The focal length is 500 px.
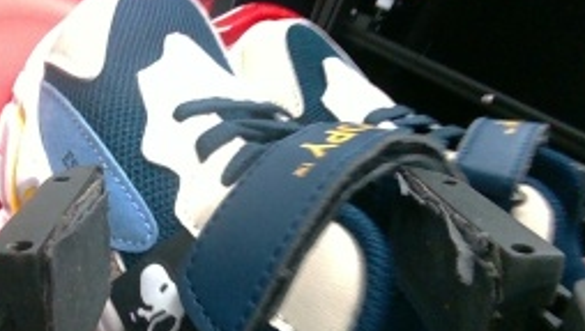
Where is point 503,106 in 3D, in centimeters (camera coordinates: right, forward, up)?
(47.2, 123.6, 13.0)

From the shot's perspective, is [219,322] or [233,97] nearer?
[219,322]

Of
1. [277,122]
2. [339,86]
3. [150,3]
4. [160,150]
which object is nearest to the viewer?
[160,150]

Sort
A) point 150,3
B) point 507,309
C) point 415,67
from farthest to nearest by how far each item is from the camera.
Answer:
point 415,67
point 150,3
point 507,309

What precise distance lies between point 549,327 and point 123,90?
11.1 cm

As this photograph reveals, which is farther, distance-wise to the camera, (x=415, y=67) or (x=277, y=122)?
(x=415, y=67)

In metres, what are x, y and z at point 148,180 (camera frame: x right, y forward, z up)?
(-0.035, 0.117, -0.004)

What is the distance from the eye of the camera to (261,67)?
0.717ft

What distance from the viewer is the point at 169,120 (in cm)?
13.0

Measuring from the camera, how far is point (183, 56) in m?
0.156

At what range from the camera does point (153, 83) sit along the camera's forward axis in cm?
14.0

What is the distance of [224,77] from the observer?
0.161 meters

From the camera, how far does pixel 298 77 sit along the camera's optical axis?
0.215m

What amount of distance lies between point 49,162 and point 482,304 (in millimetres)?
109

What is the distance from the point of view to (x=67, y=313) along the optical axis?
74 mm

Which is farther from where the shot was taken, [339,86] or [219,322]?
[339,86]

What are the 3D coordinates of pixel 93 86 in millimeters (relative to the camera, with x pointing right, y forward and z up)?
(-55, 134, 22)

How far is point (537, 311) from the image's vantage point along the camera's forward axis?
7.9cm

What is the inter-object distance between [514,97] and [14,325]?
132.0 cm

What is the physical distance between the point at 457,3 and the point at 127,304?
1.367 m

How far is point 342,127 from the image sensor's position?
0.115 m

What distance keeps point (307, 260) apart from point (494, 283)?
0.101 feet

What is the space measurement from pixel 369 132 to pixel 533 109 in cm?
122.6
